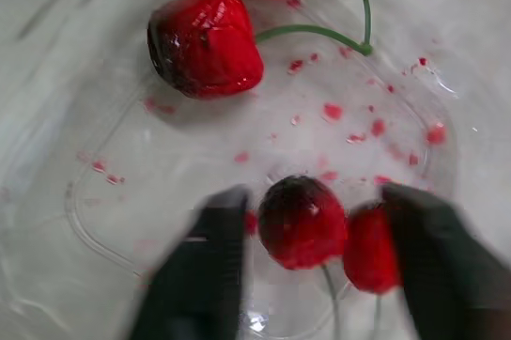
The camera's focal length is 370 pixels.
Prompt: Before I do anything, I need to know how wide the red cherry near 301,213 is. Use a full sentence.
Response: The breadth of the red cherry near 301,213 is about 1.0 inches.

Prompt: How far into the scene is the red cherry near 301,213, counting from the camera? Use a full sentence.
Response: The depth at the red cherry near 301,213 is 3.9 inches.

